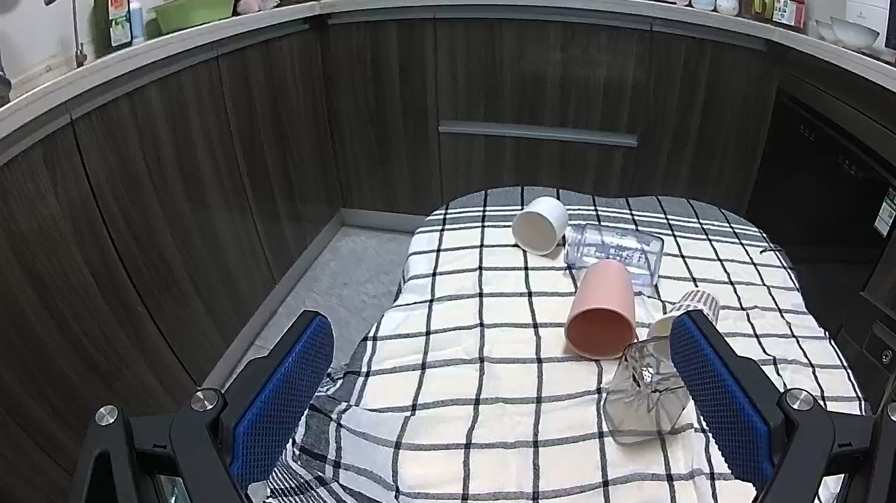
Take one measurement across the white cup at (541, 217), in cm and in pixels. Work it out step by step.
True size ≈ 8.4 cm
Endpoints: (532, 253), (547, 196)
Apparent size = √((547 - 532)² + (253 - 196)²) = 59 px
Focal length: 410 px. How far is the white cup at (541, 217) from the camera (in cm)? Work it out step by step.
Depth = focal length · true size / apparent size = 410 · 8.4 / 59 = 58.4 cm
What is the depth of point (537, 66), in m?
1.109
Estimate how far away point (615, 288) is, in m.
0.425
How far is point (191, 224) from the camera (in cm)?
70.7
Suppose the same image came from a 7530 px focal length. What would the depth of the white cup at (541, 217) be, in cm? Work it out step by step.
Depth = focal length · true size / apparent size = 7530 · 8.4 / 59 = 1072.1 cm
